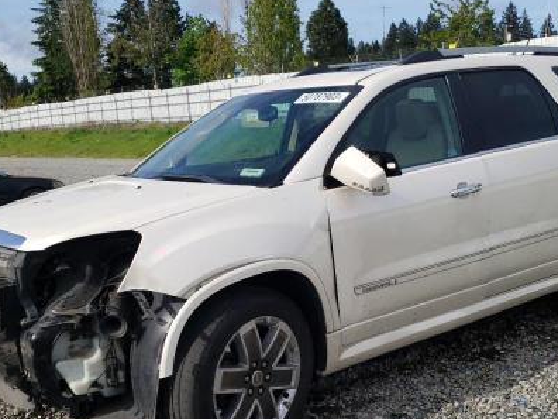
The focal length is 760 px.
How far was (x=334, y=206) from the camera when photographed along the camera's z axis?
3.91m

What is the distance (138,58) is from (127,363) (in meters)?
72.9

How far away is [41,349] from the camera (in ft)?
11.2

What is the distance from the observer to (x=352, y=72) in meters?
4.77

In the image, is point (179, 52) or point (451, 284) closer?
point (451, 284)

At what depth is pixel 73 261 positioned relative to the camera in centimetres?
362

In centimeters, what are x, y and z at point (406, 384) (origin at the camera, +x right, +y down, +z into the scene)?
(76, 104, 450)

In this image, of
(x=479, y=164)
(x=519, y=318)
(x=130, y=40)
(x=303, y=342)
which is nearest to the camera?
(x=303, y=342)

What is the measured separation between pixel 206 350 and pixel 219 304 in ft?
0.76

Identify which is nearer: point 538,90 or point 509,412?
point 509,412

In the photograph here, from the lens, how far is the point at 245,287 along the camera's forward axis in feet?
11.9

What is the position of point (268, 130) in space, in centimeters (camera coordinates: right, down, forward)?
(-6, -47, 463)

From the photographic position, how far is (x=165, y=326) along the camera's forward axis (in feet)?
11.1

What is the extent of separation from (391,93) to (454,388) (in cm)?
174

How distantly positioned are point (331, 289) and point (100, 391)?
1224 millimetres

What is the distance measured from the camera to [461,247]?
441cm

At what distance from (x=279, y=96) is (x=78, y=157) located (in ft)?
109

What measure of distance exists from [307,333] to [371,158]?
975 mm

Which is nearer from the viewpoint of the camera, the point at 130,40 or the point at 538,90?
the point at 538,90

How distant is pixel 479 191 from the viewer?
449 cm

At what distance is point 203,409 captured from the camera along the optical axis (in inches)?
134

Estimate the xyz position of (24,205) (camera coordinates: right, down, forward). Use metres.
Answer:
(-1.40, -0.02, 4.27)

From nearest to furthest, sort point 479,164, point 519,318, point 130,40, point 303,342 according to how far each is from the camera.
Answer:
point 303,342 < point 479,164 < point 519,318 < point 130,40
